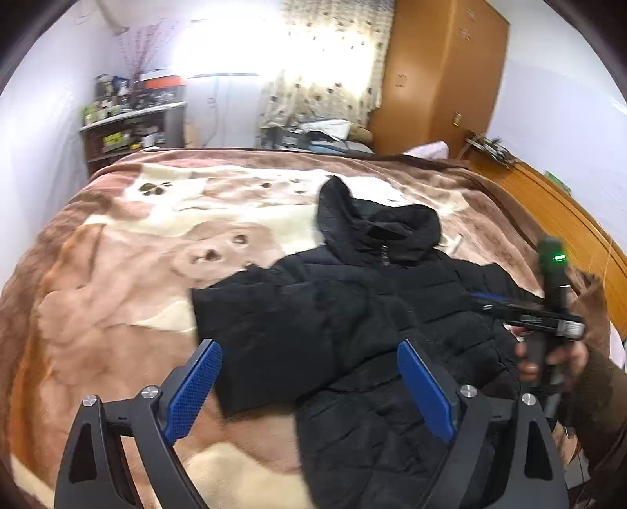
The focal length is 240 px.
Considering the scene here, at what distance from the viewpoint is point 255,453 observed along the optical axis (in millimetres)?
228

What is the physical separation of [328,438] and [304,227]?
47.1 centimetres

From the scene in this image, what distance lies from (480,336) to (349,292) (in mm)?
286

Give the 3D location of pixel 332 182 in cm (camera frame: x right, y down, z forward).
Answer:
(5.0, -21.7, 54.7)

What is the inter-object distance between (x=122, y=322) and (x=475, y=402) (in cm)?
43.7

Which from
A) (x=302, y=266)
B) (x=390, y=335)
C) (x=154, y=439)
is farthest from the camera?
(x=302, y=266)

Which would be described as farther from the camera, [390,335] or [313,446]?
[390,335]

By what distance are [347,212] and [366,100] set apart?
64.60 inches

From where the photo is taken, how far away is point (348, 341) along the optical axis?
1.086 feet

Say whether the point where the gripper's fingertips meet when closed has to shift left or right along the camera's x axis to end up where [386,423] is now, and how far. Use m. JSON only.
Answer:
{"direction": "right", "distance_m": 0.097}

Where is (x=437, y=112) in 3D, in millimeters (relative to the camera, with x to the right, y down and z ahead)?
(728, -937, 1046)

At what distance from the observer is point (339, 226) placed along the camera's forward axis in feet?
1.680

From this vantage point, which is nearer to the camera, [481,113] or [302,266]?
[302,266]

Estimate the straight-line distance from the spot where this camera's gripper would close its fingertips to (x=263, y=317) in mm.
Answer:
205

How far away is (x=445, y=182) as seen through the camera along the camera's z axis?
39.28 inches

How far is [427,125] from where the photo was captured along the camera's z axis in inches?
43.55

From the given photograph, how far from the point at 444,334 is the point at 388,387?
16.4 cm

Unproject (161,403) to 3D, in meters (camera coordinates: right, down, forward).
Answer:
(-0.053, 0.046, 0.066)

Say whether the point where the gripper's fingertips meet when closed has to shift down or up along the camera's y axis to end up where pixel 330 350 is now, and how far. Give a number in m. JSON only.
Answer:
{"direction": "down", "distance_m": 0.068}

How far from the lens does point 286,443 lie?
9.67 inches

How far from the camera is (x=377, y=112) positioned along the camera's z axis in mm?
1577

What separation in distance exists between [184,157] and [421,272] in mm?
1008

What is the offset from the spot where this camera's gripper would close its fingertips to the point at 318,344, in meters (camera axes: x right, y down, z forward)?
(0.010, 0.060, 0.193)

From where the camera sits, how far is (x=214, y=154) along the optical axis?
93.9cm

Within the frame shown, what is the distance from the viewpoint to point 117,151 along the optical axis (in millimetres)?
1090

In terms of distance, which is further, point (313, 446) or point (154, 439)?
point (313, 446)

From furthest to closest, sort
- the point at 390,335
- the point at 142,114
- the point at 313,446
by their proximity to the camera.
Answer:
the point at 142,114 > the point at 390,335 > the point at 313,446
